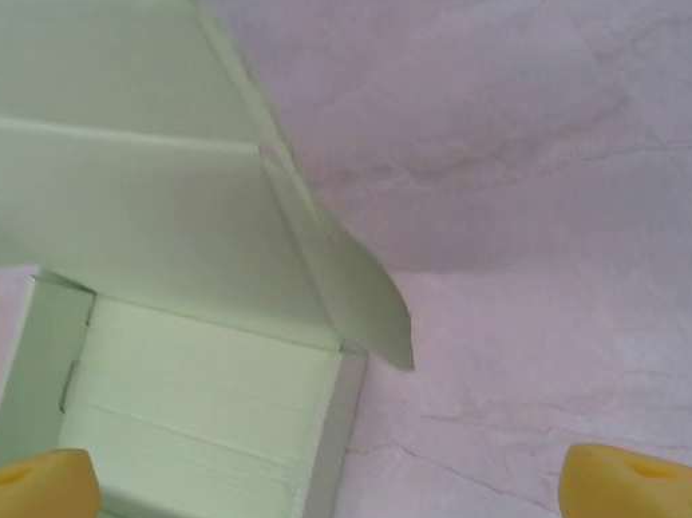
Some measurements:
Measured from the camera, the farther of the spot at pixel (67,483) and the spot at pixel (267,383) is the spot at pixel (267,383).
The spot at pixel (341,483) lies at roughly 22 cm from the camera.
The spot at pixel (541,117) has a depth from the camera of 23 cm.
Measured in 3D, the distance from the spot at pixel (341,483) to the spot at pixel (541,117) is 18 cm.
